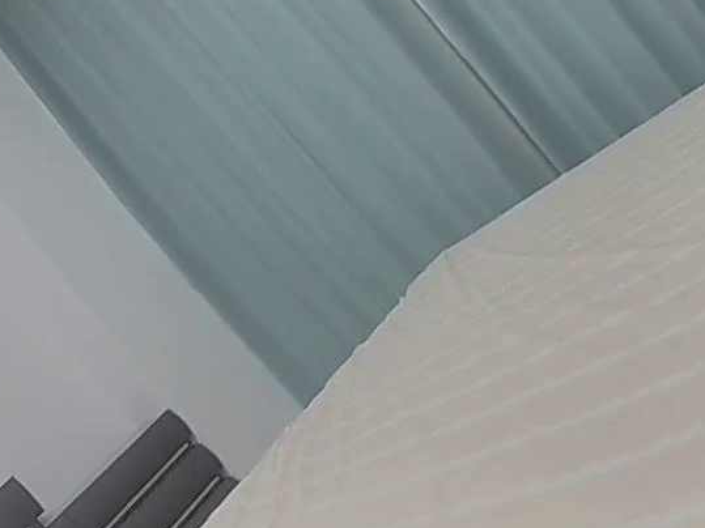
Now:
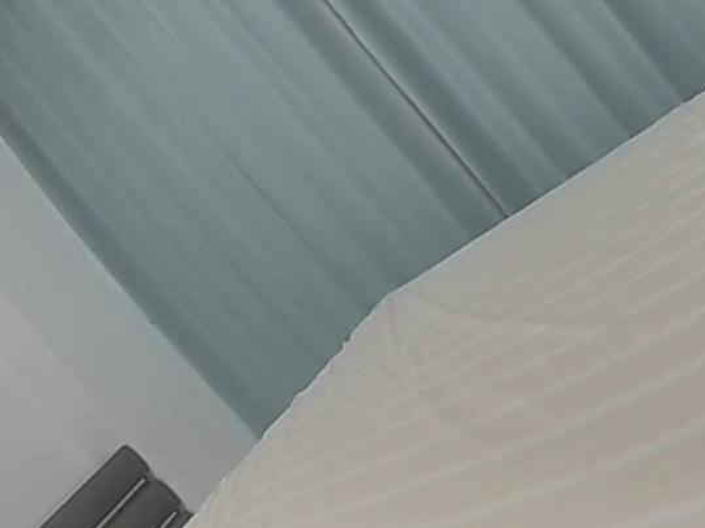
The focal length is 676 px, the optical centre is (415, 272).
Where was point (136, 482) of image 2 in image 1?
[179, 448]
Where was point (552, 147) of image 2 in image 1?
[607, 107]
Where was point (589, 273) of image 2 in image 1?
[672, 204]
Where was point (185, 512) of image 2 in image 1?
[230, 476]
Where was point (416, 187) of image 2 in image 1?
[469, 149]
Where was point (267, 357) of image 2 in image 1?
[312, 324]
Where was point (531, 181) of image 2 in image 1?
[585, 140]
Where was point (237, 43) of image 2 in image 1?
[289, 5]
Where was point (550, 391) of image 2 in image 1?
[654, 302]
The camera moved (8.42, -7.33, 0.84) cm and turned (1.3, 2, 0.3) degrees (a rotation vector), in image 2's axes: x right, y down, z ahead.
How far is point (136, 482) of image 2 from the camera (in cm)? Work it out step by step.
In image 1: (179, 448)
Lens distortion: too large to triangulate
Depth by eye ~ 251.9 cm
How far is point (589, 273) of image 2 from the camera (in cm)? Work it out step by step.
In image 1: (672, 204)
Lens distortion: too large to triangulate
Depth by eye ~ 87.3 cm
